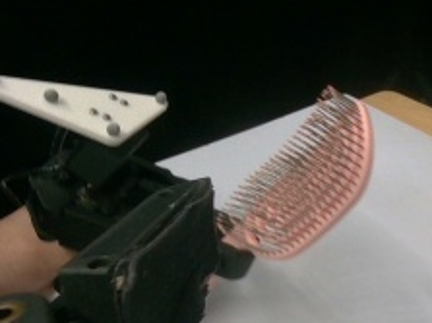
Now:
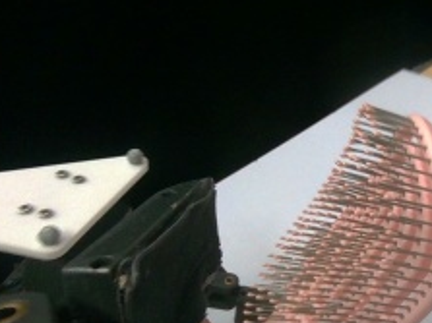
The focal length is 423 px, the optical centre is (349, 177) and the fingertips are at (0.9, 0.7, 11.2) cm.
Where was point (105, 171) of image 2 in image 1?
[140, 102]
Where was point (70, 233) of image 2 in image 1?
[124, 134]
